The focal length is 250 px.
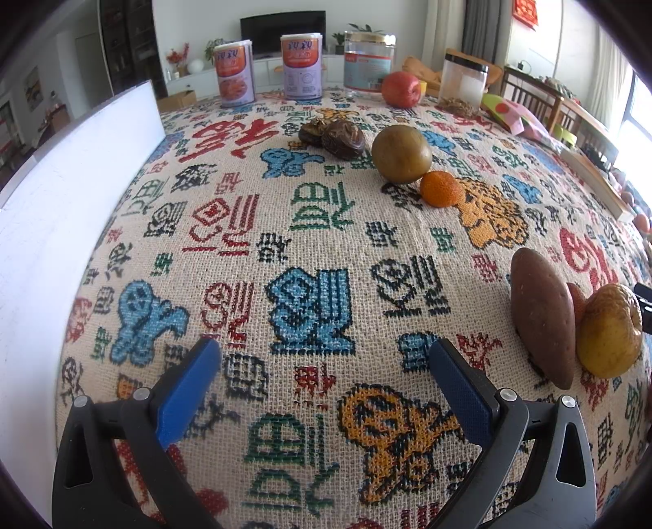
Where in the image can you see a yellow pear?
(609, 330)

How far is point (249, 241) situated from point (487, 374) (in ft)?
0.52

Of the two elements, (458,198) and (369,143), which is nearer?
(458,198)

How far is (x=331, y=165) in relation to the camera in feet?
0.68

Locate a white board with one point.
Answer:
(61,212)

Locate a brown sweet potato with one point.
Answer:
[542, 318]

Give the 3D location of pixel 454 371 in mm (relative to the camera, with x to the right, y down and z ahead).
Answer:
(51, 39, 81)

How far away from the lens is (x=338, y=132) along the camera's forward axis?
194mm

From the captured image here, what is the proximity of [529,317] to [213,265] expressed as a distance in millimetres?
180

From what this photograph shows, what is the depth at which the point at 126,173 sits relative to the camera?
0.645 feet

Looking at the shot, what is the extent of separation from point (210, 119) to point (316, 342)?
36.7 cm

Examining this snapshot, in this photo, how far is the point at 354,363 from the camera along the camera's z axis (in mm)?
108

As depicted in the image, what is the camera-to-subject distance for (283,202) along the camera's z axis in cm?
17.6

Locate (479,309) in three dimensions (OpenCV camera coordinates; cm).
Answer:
(8.9, 2.3, 12.2)

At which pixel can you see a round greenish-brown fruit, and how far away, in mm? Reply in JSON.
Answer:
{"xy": [401, 154], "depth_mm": 160}

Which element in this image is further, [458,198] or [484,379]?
[458,198]

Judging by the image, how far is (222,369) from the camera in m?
0.10

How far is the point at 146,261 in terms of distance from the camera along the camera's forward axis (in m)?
0.14

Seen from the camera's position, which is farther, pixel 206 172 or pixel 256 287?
pixel 206 172

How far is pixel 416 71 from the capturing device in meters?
1.38

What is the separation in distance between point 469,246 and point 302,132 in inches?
7.00
